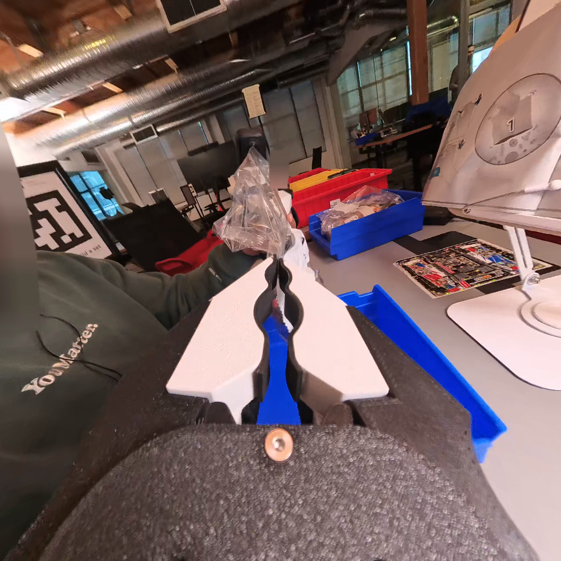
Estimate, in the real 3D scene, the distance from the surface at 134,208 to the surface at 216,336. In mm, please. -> Roughly 5432 mm.
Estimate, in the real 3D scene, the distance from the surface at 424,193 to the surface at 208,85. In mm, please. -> Roughly 6281 mm.
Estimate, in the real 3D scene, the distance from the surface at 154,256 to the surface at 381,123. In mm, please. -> Roughly 5569 mm.
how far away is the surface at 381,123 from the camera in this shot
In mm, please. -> Approximately 4884 mm.
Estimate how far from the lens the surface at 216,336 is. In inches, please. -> About 3.2 in from the camera.
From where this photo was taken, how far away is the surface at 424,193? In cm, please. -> That's 42.9 cm.
